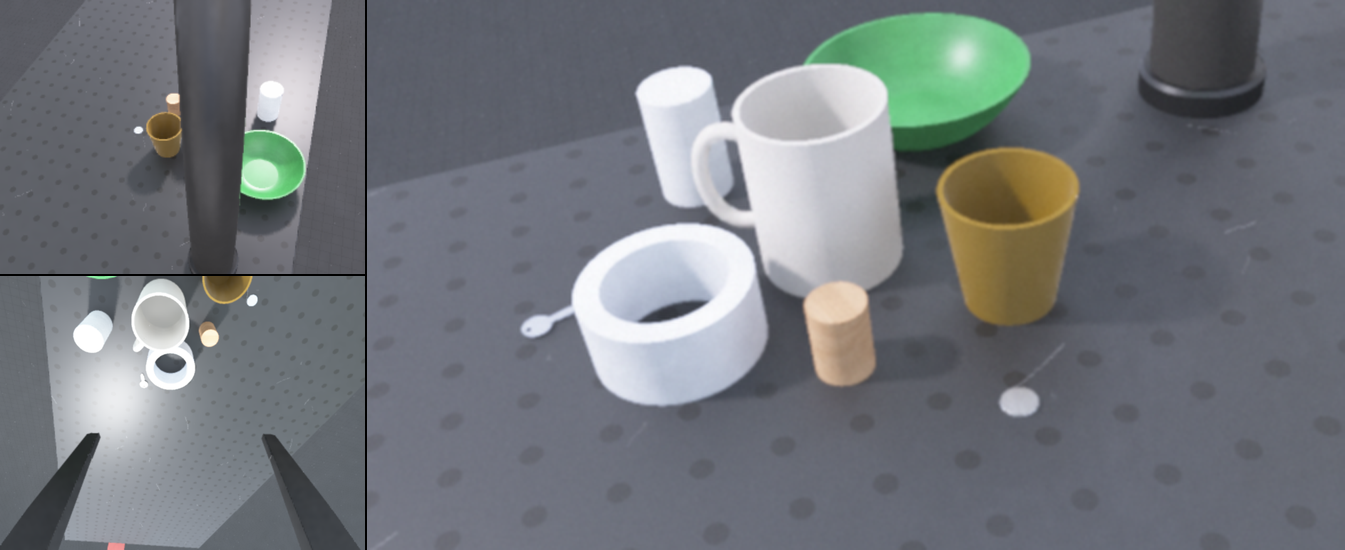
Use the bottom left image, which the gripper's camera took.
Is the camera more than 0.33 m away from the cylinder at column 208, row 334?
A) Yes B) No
A)
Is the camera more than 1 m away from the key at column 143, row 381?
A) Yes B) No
B)
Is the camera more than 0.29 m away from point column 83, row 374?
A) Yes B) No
A)
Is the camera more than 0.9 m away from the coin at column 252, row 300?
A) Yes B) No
B)
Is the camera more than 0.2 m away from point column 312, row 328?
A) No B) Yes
B)
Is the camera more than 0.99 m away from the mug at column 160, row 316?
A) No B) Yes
A)
